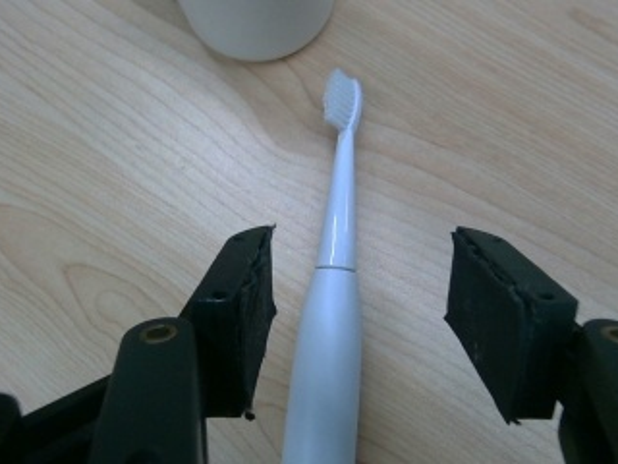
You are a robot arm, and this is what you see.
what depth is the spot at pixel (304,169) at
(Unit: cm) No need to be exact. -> Looks like 18 cm.
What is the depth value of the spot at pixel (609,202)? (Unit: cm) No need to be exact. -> 17 cm from the camera.
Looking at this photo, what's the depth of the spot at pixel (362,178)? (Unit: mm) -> Estimated at 177 mm.
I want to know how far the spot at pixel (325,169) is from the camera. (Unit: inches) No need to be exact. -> Roughly 7 in.
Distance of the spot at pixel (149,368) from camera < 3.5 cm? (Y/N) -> N.
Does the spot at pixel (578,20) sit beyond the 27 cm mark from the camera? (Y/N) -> N.
